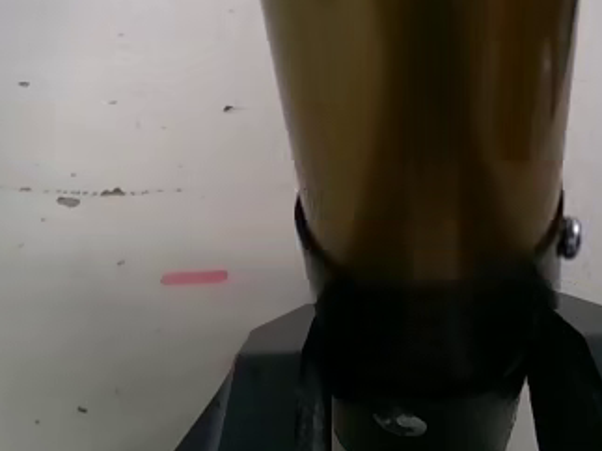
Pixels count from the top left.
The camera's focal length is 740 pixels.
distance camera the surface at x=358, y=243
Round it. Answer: 7 centimetres
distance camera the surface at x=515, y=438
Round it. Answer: 10 centimetres
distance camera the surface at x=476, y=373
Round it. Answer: 8 centimetres
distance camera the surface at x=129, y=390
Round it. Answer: 11 centimetres
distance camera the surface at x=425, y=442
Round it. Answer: 9 centimetres
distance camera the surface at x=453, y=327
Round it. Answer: 7 centimetres
